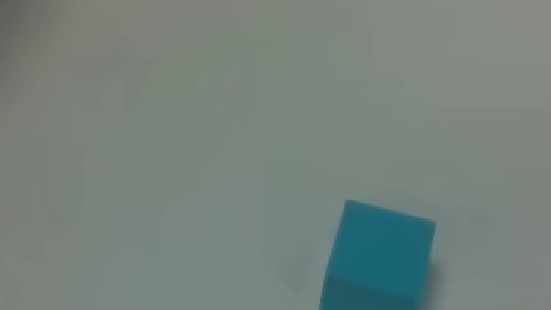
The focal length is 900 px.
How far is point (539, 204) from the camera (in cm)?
44.9
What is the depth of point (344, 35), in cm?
51.9
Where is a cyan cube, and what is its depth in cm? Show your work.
Location: (378, 270)
Endpoints: (329, 259), (427, 284)
Apparent size = √((427 - 329)² + (284 - 259)²) = 101 px
True size ≈ 4.2 cm
Distance = focal length · true size / apparent size = 900 · 4.2 / 101 = 37.4 cm
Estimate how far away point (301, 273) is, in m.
0.417
